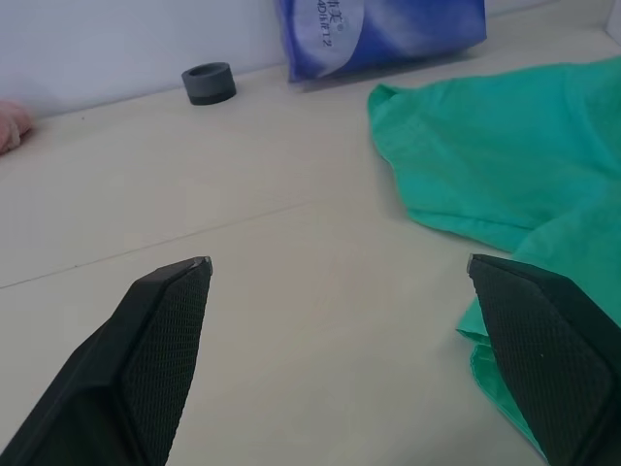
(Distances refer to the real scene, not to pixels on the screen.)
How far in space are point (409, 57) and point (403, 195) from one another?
304mm

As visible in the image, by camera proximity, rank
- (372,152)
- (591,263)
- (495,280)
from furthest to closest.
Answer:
(372,152) > (591,263) > (495,280)

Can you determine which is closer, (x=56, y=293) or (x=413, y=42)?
(x=56, y=293)

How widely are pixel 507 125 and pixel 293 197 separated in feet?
0.611

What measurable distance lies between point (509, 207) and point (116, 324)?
0.717 feet

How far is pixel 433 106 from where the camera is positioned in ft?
1.194

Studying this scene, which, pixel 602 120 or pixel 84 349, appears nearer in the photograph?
pixel 84 349

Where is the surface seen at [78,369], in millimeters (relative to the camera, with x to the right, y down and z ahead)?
(-36, 21, 60)

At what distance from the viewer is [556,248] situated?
175mm

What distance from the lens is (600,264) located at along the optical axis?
170 mm

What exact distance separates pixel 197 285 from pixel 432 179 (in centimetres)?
18.8

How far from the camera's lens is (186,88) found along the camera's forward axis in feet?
1.685

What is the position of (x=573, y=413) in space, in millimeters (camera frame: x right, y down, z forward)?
(44, 29, 64)

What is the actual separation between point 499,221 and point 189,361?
0.634 feet

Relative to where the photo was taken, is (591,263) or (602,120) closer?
(591,263)

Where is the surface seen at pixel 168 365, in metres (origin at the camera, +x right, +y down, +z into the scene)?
(-0.027, 0.024, 0.073)

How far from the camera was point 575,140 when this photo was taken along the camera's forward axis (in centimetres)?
28.1

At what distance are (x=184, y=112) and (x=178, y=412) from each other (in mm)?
464

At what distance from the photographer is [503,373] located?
8.8 cm

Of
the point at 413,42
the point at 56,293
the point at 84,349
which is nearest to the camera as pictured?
the point at 84,349

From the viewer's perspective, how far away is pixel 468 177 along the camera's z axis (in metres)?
0.249

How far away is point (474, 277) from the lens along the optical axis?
101 millimetres

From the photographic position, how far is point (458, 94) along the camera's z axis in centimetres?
36.3
